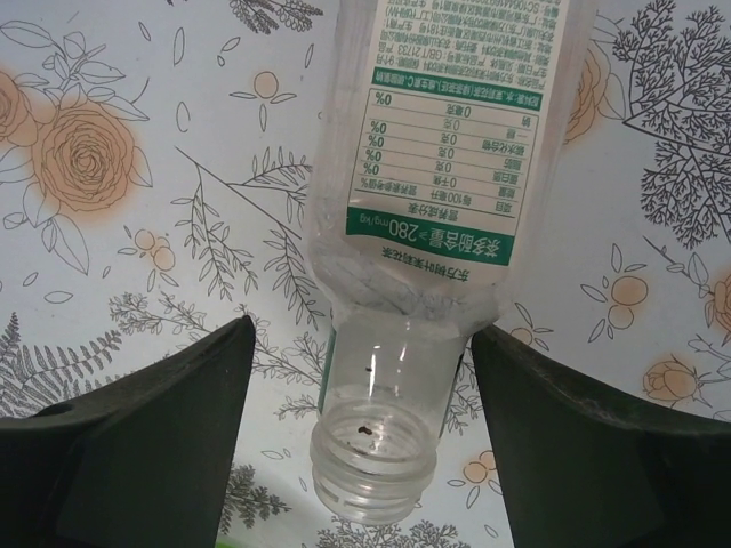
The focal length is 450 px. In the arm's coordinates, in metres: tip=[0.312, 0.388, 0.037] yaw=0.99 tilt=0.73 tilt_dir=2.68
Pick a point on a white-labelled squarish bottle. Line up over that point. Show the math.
White-labelled squarish bottle: pixel (446, 137)
Where the gripper would land: (362, 329)
Gap right in the picture ~ 0.023 m
Gap up in the picture ~ 0.056 m
Picture right, in the arm's axes = (cos(yaw), sin(yaw)) = (cos(0.99), sin(0.99)) = (0.549, 0.836)
Picture up, in the arm's axes = (-sin(yaw), cos(yaw)) = (-0.836, 0.549)
Move = gap right * picture right + gap up * picture up = 0.023 * (0.549, 0.836) + 0.056 * (-0.836, 0.549) = (-0.034, 0.050) m
Goal = tip + move = (0.312, 0.388) + (-0.034, 0.050) = (0.278, 0.438) m
Distance to move = sqrt((-0.034)**2 + 0.050**2) = 0.060 m
Lined up to begin with (within 0.02 m)? 0.060 >= 0.02, so no
